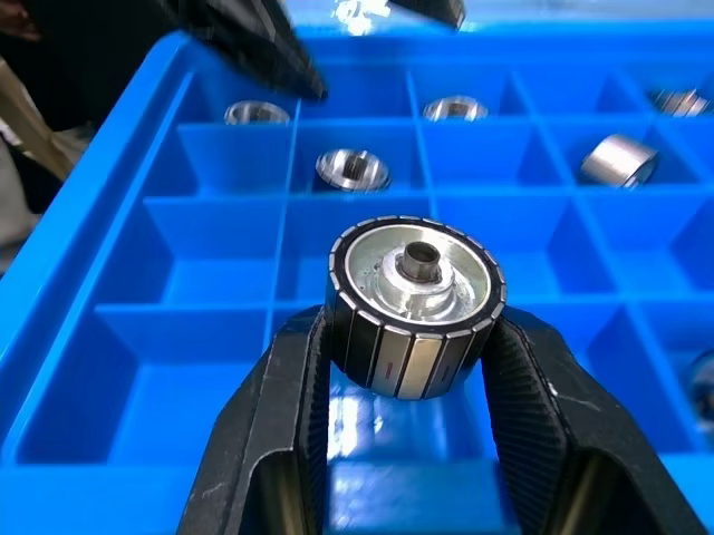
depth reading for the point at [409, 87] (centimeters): 21.0
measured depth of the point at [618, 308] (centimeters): 13.4
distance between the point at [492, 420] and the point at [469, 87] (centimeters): 18.4
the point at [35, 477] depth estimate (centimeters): 8.4
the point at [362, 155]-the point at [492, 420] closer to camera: point at [492, 420]
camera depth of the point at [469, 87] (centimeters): 22.0
